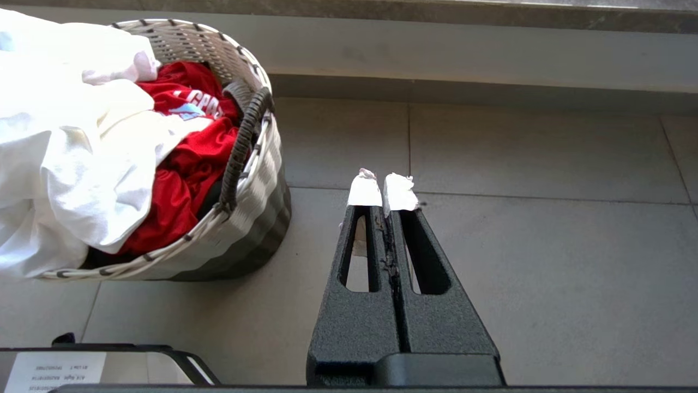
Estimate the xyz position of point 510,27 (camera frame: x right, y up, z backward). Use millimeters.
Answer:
(294, 312, -635)

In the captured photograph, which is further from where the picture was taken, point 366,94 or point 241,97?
point 366,94

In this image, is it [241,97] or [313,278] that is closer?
[241,97]

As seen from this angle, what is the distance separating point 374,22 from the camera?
64.8 centimetres

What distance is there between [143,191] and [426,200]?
0.512m

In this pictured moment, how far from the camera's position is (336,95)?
797mm

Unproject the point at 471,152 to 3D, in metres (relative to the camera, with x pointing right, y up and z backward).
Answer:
(0.258, 0.097, -0.739)

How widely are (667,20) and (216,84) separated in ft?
2.436

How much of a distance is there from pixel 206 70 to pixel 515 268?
61.2 cm

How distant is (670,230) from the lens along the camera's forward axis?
679 mm

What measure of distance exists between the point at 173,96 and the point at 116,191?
0.154 metres

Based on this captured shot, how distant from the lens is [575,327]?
0.610 meters

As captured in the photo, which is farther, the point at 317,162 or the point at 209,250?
the point at 317,162

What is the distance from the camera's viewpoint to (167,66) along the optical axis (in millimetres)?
471

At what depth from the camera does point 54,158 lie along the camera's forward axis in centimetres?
30.0

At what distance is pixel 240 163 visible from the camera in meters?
0.332

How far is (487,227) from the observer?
2.233 feet

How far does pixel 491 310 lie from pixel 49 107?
0.660m

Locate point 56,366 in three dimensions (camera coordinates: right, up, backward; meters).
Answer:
(-0.306, -0.175, -0.368)

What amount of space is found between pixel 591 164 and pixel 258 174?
0.697 meters

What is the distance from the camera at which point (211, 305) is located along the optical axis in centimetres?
63.1
